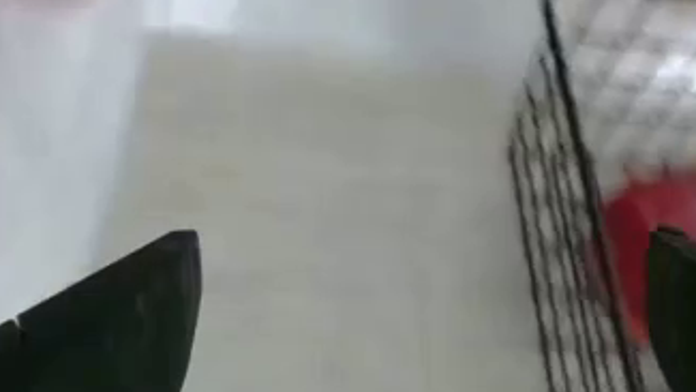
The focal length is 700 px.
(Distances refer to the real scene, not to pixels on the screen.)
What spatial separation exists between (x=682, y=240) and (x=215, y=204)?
285mm

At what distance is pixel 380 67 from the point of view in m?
0.420

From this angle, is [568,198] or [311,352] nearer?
[311,352]

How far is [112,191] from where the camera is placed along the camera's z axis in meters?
0.354

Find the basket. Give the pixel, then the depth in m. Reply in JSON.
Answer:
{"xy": [667, 73], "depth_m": 0.461}

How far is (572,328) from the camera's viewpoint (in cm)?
36.3

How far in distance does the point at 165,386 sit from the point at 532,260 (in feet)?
1.013

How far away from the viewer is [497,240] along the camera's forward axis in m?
0.379

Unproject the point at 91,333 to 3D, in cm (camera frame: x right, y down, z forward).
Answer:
(-2.7, 1.4, 7.5)

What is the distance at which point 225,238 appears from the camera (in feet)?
1.155

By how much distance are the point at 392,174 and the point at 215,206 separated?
97mm

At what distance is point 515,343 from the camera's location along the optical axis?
35.3 cm

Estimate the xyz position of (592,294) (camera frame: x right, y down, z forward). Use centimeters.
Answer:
(12.9, 5.2, 36.9)

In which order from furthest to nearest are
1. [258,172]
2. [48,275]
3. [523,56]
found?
[523,56] → [258,172] → [48,275]

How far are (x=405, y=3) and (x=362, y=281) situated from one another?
19.4 centimetres

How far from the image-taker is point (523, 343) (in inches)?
13.95

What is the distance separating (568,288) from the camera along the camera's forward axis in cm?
37.4

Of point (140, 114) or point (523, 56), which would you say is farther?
point (523, 56)
